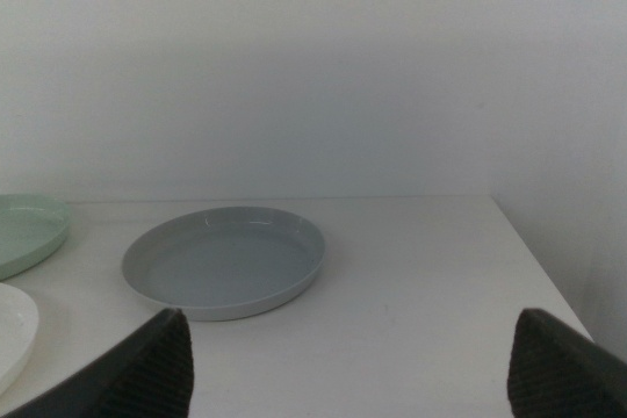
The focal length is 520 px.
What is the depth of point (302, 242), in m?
0.54
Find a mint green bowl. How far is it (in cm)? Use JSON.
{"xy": [5, 232], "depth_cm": 58.6}
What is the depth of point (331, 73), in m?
0.59
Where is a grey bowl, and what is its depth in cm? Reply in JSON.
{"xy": [225, 258], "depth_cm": 51.9}
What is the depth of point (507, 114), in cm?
61.3
